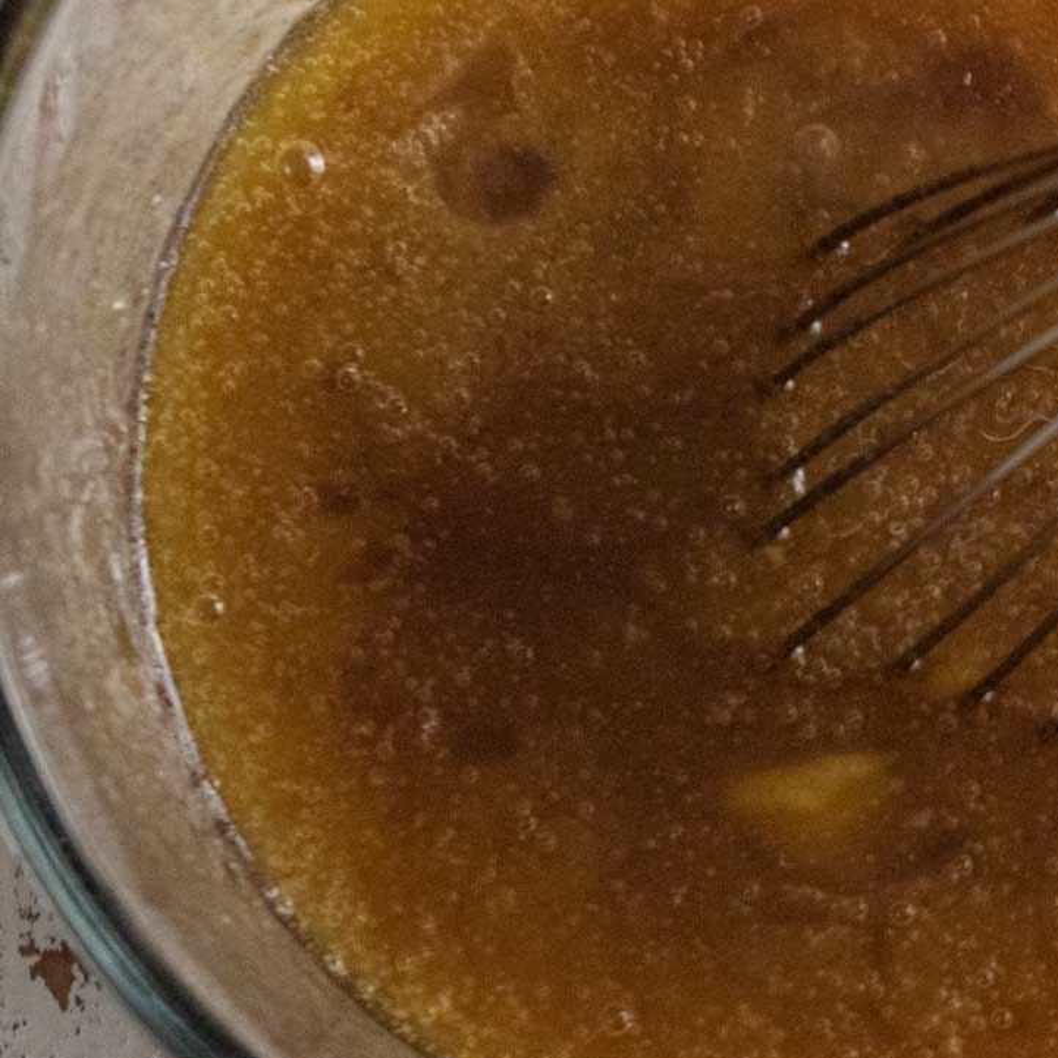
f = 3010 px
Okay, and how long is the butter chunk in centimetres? around 1.9cm
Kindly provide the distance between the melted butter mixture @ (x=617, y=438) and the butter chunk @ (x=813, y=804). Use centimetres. 4.8cm
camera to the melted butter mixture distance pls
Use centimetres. 34.7cm, roughly.
